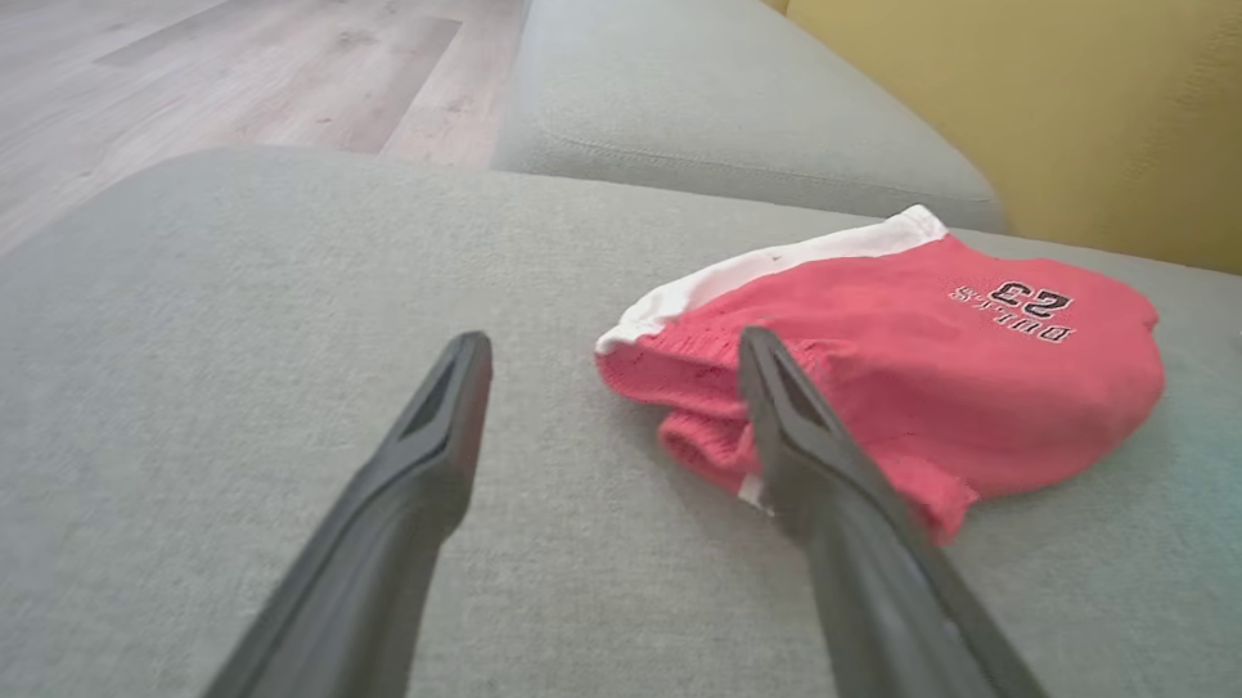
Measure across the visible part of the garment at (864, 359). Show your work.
Real span ≈ 22.0 cm
Opposite edges: (624, 312), (1145, 416)
Span in pixels = sqrt((1145 - 624)^2 + (416 - 312)^2) = 531 px
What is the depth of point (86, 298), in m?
0.270
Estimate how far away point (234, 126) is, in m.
1.247
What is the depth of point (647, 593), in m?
0.194
